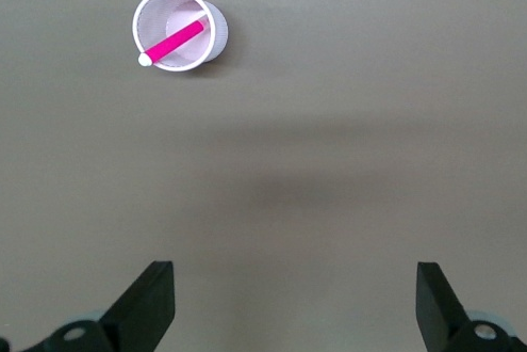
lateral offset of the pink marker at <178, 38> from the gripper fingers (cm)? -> left: 16.0cm
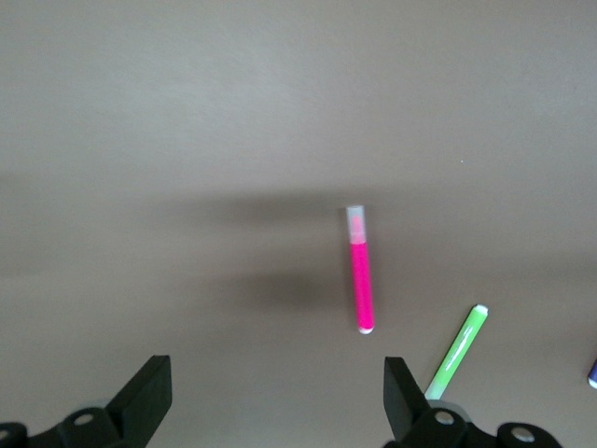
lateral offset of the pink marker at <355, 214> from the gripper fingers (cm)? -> right: 6.3cm
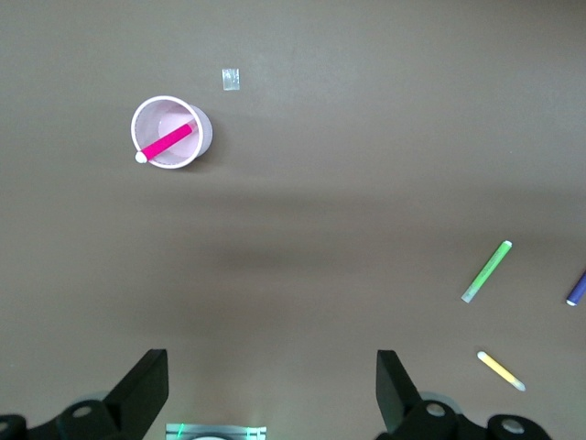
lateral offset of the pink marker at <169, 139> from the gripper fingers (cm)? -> left: 16.2cm
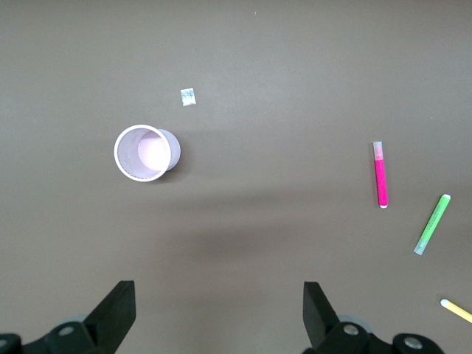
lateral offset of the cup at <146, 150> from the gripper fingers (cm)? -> left: 16.7cm
